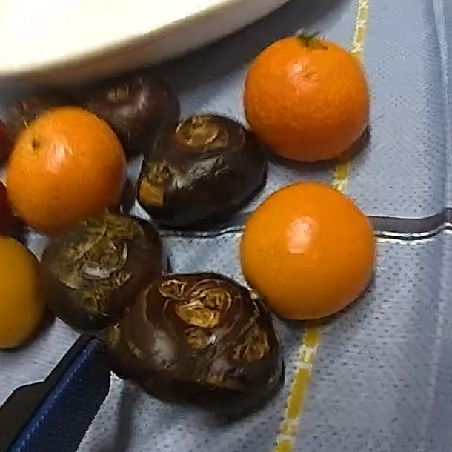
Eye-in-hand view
the large orange at (67,167) depth from viewpoint ... 5.4 in
the small orange at (306,250) real width ... 1.3 in
distance from the small orange at (306,250) to the large orange at (67,167) ... 3.4 in
